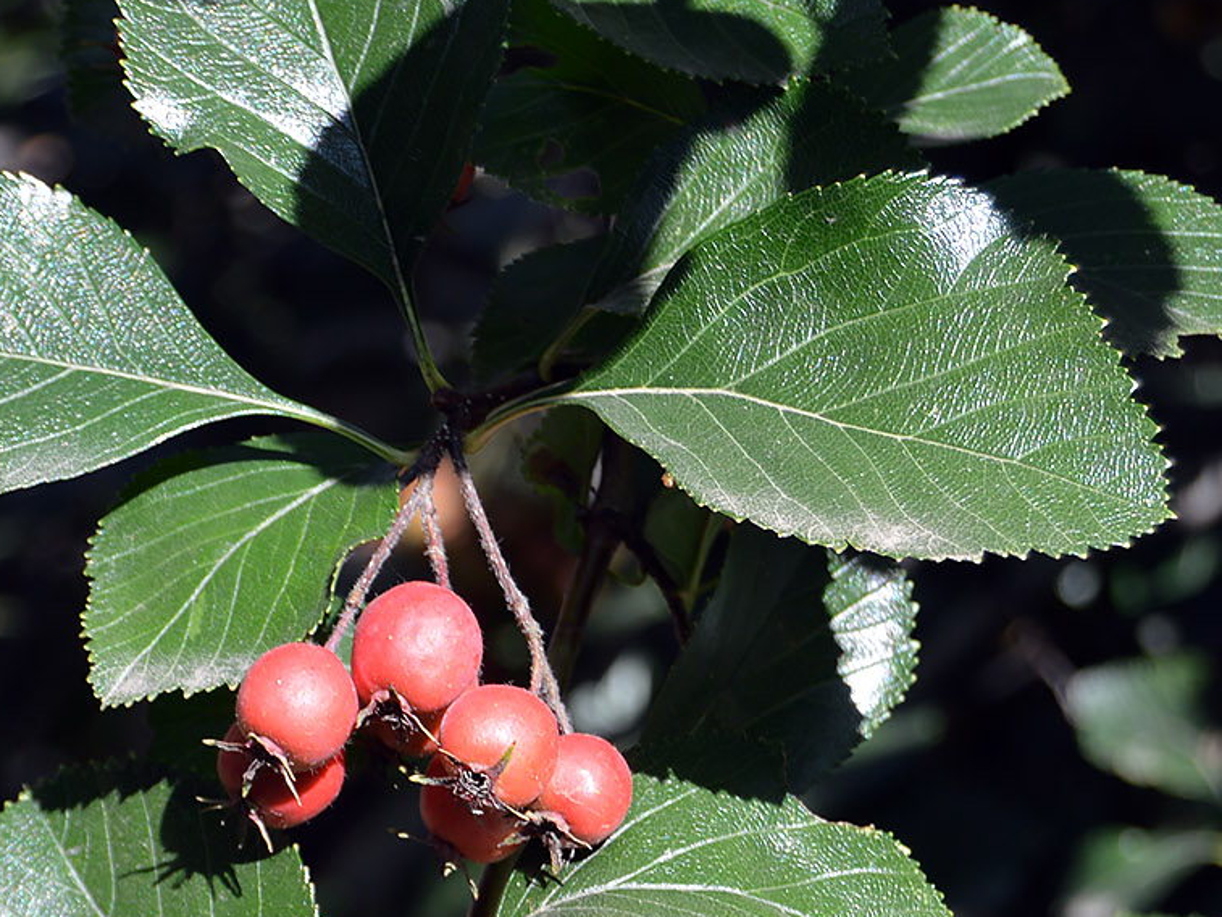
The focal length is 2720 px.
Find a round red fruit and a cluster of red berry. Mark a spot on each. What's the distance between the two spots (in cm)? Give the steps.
Round red fruit: at (415, 648), depth ≈ 23.2 cm
Cluster of red berry: at (428, 725), depth ≈ 23.9 cm
Gap across the image ≈ 0.6 cm
Depth gap = 23.9 - 23.2 = 0.7 cm
Total distance = sqrt(gap across the image^2 + depth gap^2) = sqrt(0.6^2 + 0.7^2) = 0.9 cm
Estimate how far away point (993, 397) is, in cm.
22.5
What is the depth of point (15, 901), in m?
0.250
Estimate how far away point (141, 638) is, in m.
0.228
